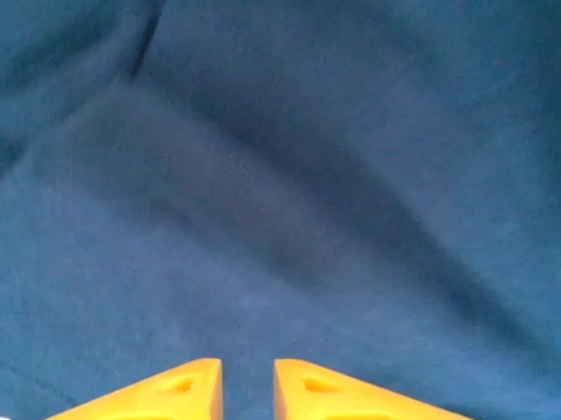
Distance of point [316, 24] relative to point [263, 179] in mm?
41 millimetres
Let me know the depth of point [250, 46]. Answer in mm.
120 millimetres
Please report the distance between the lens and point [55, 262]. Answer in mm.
127 millimetres
